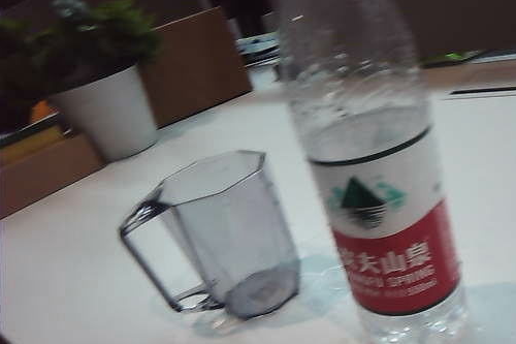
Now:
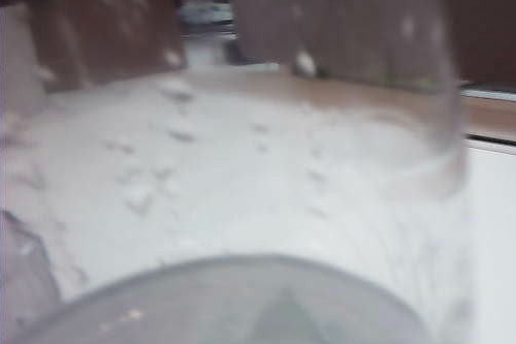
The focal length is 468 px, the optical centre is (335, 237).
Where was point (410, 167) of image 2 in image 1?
[435, 125]
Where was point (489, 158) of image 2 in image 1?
[492, 106]
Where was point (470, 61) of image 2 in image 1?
[470, 40]
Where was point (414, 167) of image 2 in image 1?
[438, 124]
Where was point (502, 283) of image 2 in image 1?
[501, 173]
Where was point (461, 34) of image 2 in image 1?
[459, 21]
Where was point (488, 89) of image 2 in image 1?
[489, 58]
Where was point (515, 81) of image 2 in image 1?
[508, 47]
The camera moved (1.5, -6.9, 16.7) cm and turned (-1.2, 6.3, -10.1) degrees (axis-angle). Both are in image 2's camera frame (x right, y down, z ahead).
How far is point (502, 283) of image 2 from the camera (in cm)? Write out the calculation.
In image 1: (501, 173)
Lens distortion: small
Without the rotation = (501, 173) rotated by (1.2, -6.3, 10.1) degrees = (455, 190)
Parallax in y = 190 - 283 = -93 px
Pixels from centre = 190 - 237 = -47 px
Depth = (focal length · move down - pixels from centre · move ahead) / parallax = (468 · (-6.9) - (-47) · 16.7) / (-93) = (-3229.2 - (-784.9)) / (-93) = -2444.3 / (-93) = 26.3 cm
